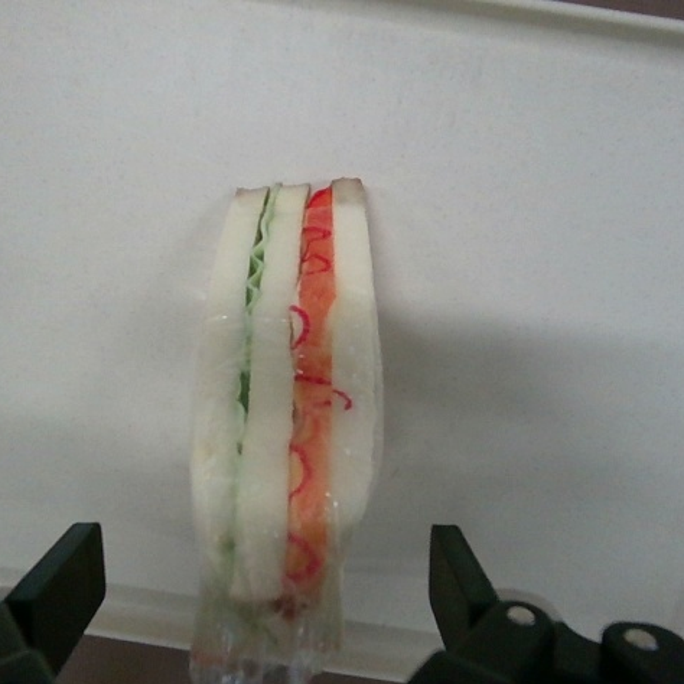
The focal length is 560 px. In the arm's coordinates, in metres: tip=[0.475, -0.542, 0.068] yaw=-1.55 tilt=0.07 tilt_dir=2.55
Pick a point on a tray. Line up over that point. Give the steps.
Tray: pixel (567, 217)
Spot straight below the gripper: (271, 533)
Gap right in the picture ≈ 0.103 m
Gap up in the picture ≈ 0.090 m
Picture right, in the arm's axes = (cos(yaw), sin(yaw)) = (cos(-1.55), sin(-1.55)) = (0.021, -1.000)
Picture up, in the arm's axes = (-sin(yaw), cos(yaw)) = (1.000, 0.021)
Move = gap right * picture right + gap up * picture up = 0.103 * (0.021, -1.000) + 0.090 * (1.000, 0.021) = (0.092, -0.101) m
New position = tip + move = (0.475, -0.542) + (0.092, -0.101) = (0.567, -0.643) m
Length of the move = sqrt(0.092^2 + (-0.101)^2) = 0.137 m
Lined up before moving (within 0.02 m)? 0.137 >= 0.02, so no
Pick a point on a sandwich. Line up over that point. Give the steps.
Sandwich: pixel (286, 403)
Spot straight below the gripper: (271, 533)
Gap right in the picture ≈ 0.006 m
Gap up in the picture ≈ 0.041 m
Picture right, in the arm's axes = (cos(yaw), sin(yaw)) = (cos(-1.55), sin(-1.55)) = (0.021, -1.000)
Picture up, in the arm's axes = (-sin(yaw), cos(yaw)) = (1.000, 0.021)
Move = gap right * picture right + gap up * picture up = 0.006 * (0.021, -1.000) + 0.041 * (1.000, 0.021) = (0.041, -0.005) m
New position = tip + move = (0.475, -0.542) + (0.041, -0.005) = (0.516, -0.547) m
Length of the move = sqrt(0.041^2 + (-0.005)^2) = 0.041 m
Lined up before moving (within 0.02 m)? 0.041 >= 0.02, so no
